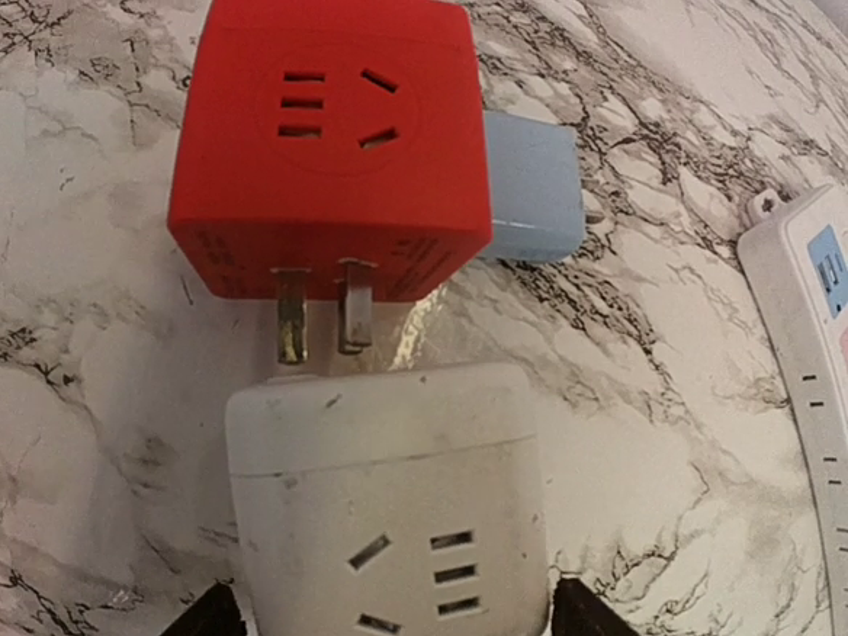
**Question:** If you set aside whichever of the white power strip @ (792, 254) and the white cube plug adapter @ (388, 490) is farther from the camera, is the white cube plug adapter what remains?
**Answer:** yes

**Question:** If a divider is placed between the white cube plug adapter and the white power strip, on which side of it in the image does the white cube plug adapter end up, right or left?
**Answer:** left

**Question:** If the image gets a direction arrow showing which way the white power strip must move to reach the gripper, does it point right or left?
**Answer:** left

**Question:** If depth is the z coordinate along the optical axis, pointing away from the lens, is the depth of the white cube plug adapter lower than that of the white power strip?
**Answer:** yes

